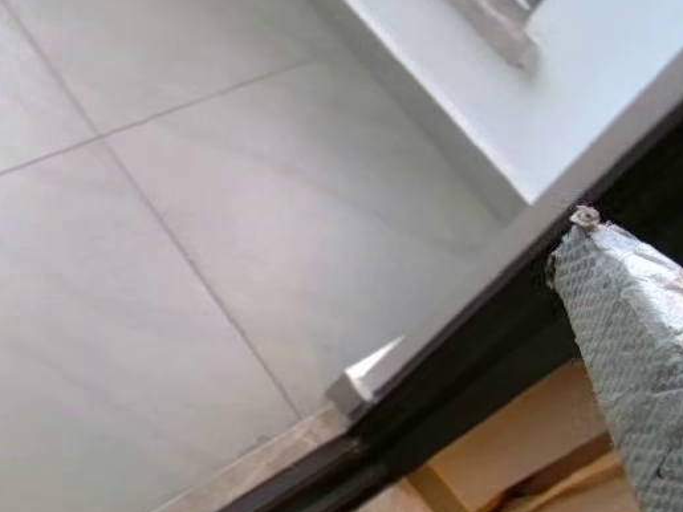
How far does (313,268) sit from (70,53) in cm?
58.3

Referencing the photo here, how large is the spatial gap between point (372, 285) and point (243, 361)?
28.4cm

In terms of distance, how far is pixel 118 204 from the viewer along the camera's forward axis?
4.527 feet

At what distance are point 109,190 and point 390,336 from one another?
1.704ft

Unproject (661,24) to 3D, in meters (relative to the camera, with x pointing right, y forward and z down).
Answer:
(0.435, 1.351, -0.323)

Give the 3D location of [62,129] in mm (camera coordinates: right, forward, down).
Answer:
(-473, 1414, -216)

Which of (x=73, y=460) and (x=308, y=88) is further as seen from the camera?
(x=308, y=88)

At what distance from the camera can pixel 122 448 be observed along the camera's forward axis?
1.18m

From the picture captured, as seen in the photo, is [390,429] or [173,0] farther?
[173,0]

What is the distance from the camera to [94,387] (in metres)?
1.21

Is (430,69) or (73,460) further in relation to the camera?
(430,69)

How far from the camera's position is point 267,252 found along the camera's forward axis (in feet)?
4.74

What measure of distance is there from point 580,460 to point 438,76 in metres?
0.79

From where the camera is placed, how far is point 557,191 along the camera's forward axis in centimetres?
91.8

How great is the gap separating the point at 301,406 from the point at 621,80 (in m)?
0.69

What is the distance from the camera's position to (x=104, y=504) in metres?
1.13

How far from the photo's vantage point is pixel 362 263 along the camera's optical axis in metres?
1.51

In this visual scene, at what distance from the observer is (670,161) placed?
32.22 inches

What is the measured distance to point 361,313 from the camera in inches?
57.41

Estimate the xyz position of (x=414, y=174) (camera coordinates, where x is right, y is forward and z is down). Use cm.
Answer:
(12.2, 166.5, -14.7)

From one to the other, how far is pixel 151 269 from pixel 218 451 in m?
0.31
